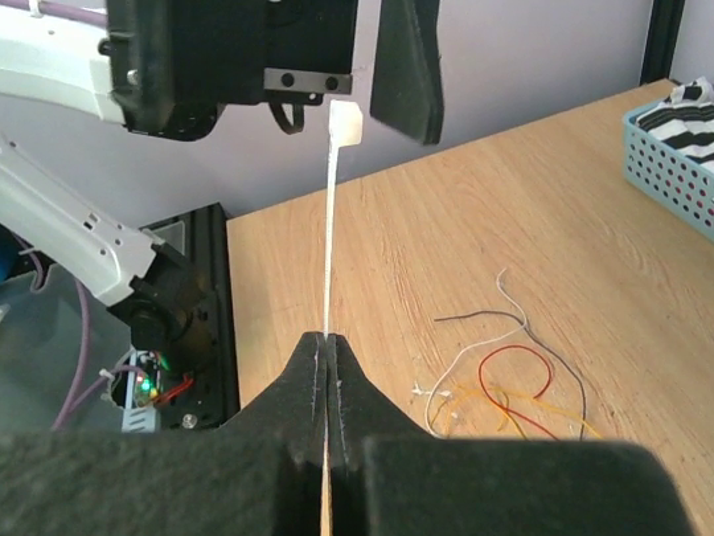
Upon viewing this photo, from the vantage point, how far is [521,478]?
33mm

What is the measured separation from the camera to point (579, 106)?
2.885ft

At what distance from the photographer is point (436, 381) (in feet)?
1.69

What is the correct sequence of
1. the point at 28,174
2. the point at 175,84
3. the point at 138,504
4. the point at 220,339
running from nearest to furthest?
the point at 138,504 < the point at 175,84 < the point at 28,174 < the point at 220,339

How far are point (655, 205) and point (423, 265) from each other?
280 mm

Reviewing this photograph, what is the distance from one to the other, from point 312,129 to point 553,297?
446 mm

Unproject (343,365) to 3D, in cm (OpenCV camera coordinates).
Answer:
(-0.3, 2.1, 11.3)

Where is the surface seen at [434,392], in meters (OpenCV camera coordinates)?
(0.075, 0.122, 0.507)

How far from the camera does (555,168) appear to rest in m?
0.71

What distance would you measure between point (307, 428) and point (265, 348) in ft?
1.75

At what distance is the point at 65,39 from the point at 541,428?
0.46 metres

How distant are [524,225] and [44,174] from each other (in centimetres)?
51.9

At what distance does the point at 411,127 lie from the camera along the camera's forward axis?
0.568ft

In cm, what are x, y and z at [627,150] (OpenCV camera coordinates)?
(32.3, -14.0, 63.2)

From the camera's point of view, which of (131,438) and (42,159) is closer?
(131,438)

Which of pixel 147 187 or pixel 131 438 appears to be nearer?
pixel 131 438

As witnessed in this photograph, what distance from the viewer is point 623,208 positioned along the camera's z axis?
63.0 cm

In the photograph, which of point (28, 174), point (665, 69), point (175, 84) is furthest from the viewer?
point (665, 69)

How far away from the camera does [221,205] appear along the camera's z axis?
83.3 centimetres

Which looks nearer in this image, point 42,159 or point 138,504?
point 138,504

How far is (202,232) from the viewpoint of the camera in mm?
772

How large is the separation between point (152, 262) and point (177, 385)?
5.65 inches

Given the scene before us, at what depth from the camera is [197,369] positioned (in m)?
0.57
